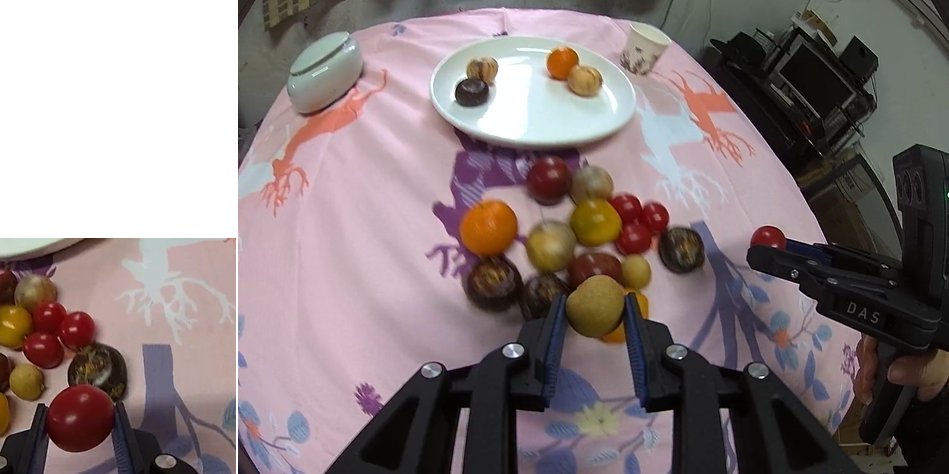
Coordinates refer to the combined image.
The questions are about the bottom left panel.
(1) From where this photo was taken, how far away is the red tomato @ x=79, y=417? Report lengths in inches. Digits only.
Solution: 4.2
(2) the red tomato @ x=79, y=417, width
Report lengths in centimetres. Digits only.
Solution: 2.9
